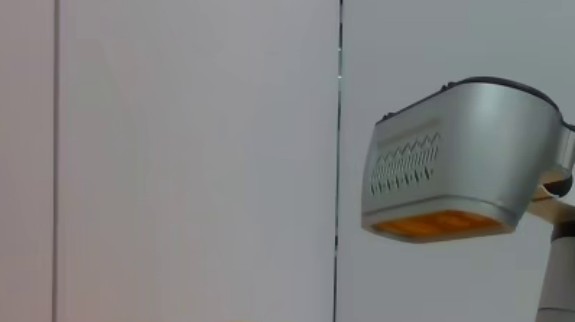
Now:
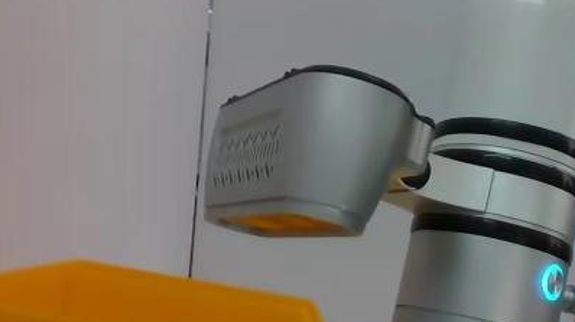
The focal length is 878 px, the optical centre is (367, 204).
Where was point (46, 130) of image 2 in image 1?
[199, 206]
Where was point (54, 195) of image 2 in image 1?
[208, 265]
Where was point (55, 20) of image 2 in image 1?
[203, 106]
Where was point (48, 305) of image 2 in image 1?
out of view
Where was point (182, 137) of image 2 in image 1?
[320, 203]
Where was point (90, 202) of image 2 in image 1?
[240, 270]
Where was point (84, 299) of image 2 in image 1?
out of view
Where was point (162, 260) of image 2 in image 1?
out of view
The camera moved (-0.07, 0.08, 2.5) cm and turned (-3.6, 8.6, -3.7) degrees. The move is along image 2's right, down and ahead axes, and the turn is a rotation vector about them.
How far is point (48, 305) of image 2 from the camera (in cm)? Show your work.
Match in image 1: out of view, so can't triangulate
Depth ≈ 57.5 cm
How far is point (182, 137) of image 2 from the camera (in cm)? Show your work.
Match in image 1: (320, 203)
Lens distortion: small
With the camera's turn undone = (320, 203) rotated by (3.6, -8.6, 3.7) degrees = (188, 140)
Disparity in x = 188 - 182 = 6 px, too small to triangulate
Depth ≈ 88.5 cm
